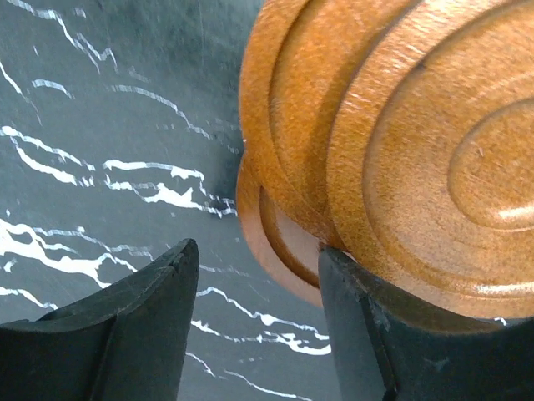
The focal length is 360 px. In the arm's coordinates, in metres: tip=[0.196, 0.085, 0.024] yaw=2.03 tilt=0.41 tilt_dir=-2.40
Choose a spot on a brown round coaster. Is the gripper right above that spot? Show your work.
Brown round coaster: pixel (476, 146)
Where the gripper would land: (258, 243)
Error right in the image ≈ 0.066 m
Error up in the image ≈ 0.054 m
Image right, in the arm's axes = (cos(yaw), sin(yaw)) = (cos(2.03), sin(2.03)) = (-0.443, 0.896)
Image up, in the arm's axes = (-sin(yaw), cos(yaw)) = (-0.896, -0.443)
Move = error right · image right + error up · image up = 0.066 · (-0.443, 0.896) + 0.054 · (-0.896, -0.443) = (-0.078, 0.035) m
Goal = tip + move = (0.196, 0.085) + (-0.078, 0.035) = (0.118, 0.120) m
Distance to move = √((-0.078)² + 0.035²) = 0.085 m
Lined up (within 0.02 m)? 0.085 ≥ 0.02, so no
